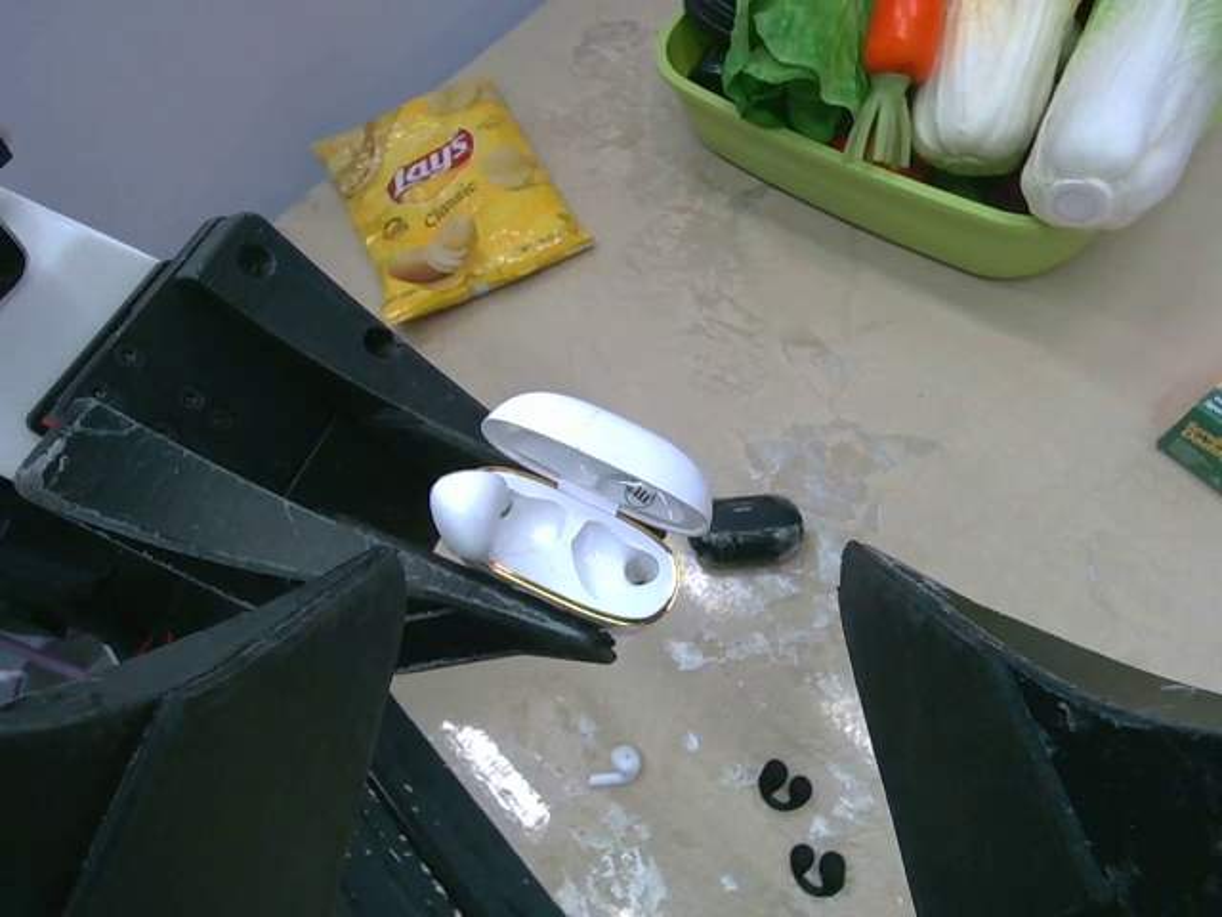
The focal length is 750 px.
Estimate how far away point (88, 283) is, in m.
0.16
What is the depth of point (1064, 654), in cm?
8.8
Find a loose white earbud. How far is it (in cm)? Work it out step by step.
Pixel: (621, 772)
Opposite edges: (606, 786), (637, 750)
Apparent span = √((637 - 606)² + (786 - 750)²) = 48 px
Physical span ≈ 2.6 cm
Depth = focal length × physical span / apparent span = 750 × 2.6 / 48 = 40.6 cm
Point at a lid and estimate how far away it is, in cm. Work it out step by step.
Pixel: (592, 444)
Opposite edges: (500, 404), (710, 511)
Apparent span = √((710 - 500)² + (511 - 404)²) = 236 px
Physical span ≈ 4.9 cm
Depth = focal length × physical span / apparent span = 750 × 4.9 / 236 = 15.6 cm
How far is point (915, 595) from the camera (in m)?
0.11
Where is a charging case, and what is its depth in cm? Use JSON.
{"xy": [573, 554], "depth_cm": 16.1}
